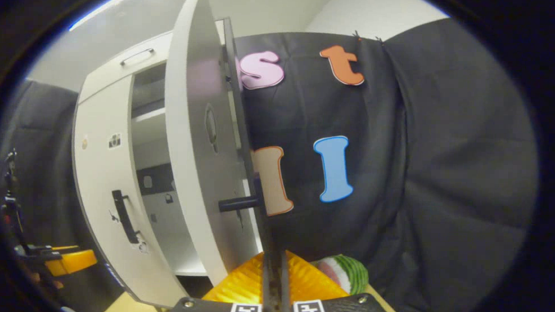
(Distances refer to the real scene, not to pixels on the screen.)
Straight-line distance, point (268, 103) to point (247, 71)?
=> 0.156 m
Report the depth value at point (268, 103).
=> 0.580 m
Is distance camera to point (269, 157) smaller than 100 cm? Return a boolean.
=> true
